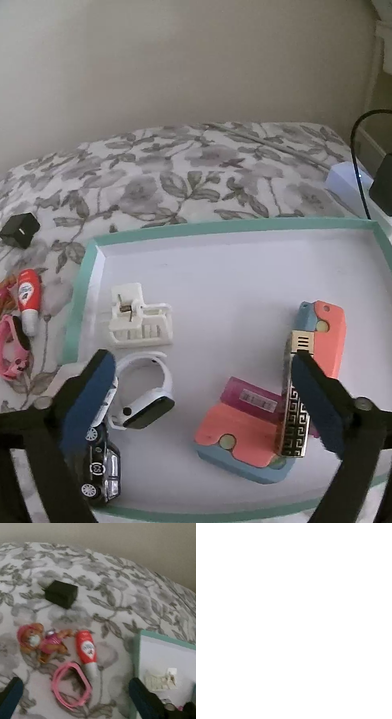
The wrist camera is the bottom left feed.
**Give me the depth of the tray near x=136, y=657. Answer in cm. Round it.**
21cm

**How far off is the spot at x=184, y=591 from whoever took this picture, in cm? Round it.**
45cm

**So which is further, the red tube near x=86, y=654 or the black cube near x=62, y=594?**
the black cube

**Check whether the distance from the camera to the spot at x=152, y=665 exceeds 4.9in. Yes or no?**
yes

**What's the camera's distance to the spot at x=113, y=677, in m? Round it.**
0.20m

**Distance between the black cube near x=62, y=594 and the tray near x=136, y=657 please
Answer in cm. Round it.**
16cm

